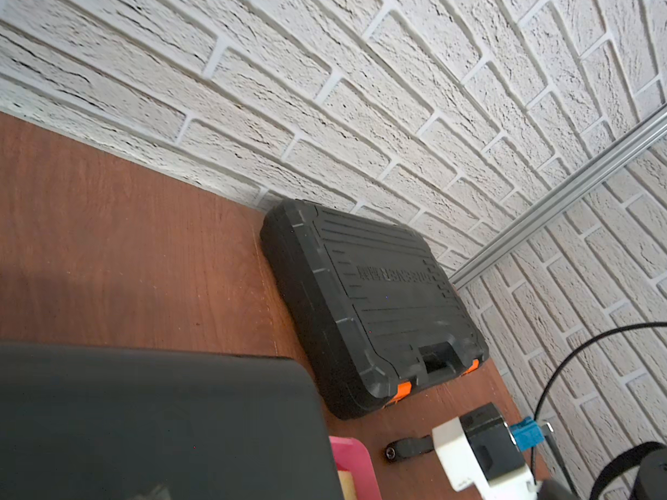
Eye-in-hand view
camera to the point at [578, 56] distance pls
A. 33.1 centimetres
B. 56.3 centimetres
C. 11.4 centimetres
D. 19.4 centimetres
B
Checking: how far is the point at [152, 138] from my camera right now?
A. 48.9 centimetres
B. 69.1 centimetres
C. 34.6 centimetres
A
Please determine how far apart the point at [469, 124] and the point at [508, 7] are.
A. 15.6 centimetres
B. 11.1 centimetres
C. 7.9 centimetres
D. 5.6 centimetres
A
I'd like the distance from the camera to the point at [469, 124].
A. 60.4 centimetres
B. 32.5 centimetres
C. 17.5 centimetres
A
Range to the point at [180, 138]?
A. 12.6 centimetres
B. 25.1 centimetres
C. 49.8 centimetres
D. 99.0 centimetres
C
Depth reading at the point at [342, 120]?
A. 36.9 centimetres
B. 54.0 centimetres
B
